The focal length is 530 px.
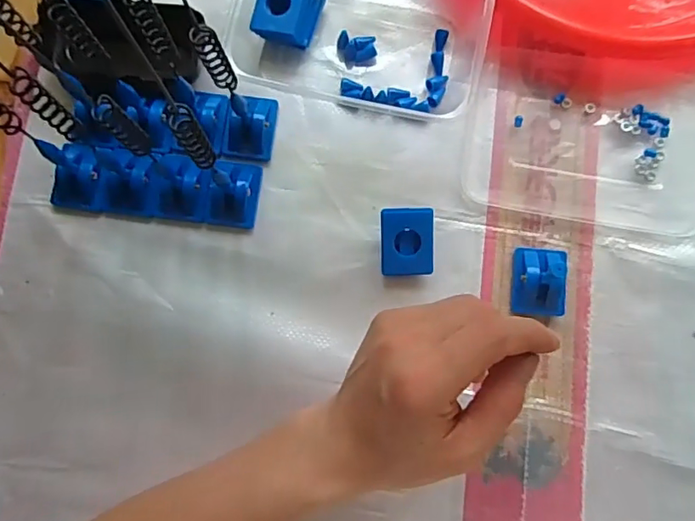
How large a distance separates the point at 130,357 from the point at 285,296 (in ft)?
0.355

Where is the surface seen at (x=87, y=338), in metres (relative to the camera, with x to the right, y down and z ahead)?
(-0.171, 0.052, 0.347)

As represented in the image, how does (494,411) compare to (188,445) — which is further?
(188,445)

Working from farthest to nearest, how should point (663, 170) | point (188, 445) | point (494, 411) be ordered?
point (663, 170), point (188, 445), point (494, 411)

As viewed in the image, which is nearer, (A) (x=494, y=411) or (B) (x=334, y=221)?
(A) (x=494, y=411)

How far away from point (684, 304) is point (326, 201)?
0.253 metres

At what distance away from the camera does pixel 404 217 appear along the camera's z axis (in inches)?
13.57

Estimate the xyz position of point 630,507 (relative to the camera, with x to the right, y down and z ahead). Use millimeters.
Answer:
(183, 160, 340)

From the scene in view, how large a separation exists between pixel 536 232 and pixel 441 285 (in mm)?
77

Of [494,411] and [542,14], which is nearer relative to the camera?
[494,411]

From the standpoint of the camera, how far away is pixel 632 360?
0.353 meters

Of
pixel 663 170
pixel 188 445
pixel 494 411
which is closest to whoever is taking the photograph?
pixel 494 411

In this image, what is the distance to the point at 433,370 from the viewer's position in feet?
0.763

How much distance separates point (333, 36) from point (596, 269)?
248 mm

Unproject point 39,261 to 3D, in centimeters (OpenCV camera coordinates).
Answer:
(-20.7, 0.1, 35.5)

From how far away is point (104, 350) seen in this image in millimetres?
345

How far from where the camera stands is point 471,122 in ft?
1.216

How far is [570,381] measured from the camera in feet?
1.144

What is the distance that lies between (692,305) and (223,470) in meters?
0.321

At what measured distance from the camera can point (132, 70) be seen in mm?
347

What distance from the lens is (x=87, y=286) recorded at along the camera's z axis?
35.2 cm

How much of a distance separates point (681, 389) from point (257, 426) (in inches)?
11.05

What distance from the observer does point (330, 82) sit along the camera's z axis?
37.7 cm
